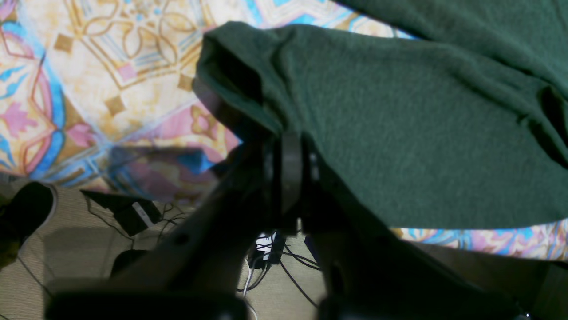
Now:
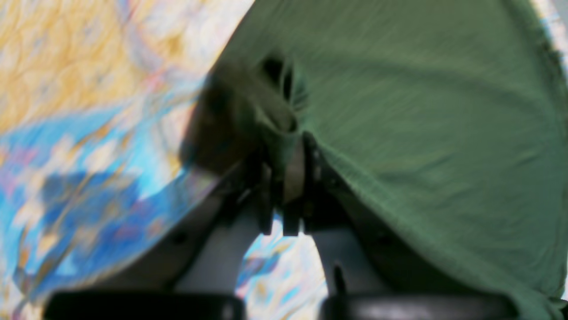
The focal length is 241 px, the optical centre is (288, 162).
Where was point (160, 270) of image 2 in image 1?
on the gripper
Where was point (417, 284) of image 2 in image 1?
on the gripper
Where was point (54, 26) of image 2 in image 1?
out of view
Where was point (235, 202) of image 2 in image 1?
on the gripper
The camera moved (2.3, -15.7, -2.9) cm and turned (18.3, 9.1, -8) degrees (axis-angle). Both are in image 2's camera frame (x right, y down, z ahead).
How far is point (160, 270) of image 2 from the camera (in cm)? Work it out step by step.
Match in image 1: it moves with the camera, so can't triangulate
Estimated depth ≈ 5.4 cm
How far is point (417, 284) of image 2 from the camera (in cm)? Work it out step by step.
Match in image 1: it moves with the camera, so can't triangulate
Estimated depth ≈ 5.2 cm
